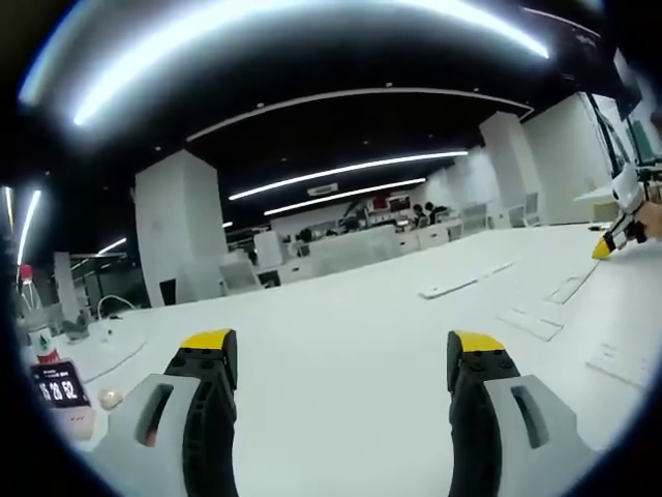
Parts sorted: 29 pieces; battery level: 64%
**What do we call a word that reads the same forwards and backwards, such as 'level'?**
Such a word is called a palindrome.

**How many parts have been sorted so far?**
29 pieces have been sorted so far.

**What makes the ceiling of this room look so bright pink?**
The ceiling is black, not pink.

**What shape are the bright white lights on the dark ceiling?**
They are long, thin strips.

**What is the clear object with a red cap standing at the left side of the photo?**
It is a plastic drink bottle.

**Measure the spot at column 341, row 341 to point column 284, row 232, straight line.**
449 cm

